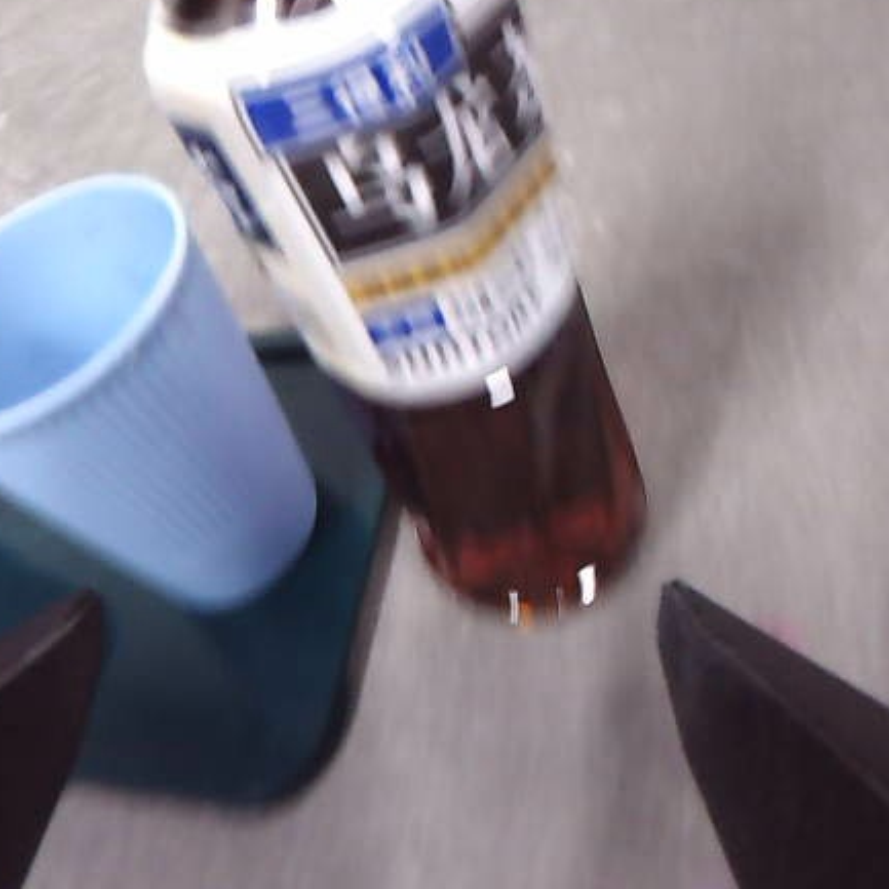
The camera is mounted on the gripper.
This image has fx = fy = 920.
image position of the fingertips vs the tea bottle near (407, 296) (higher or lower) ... lower
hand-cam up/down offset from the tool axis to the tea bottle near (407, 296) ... up: 3.3 cm
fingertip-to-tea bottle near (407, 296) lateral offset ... right: 0.4 cm
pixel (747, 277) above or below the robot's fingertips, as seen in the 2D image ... above
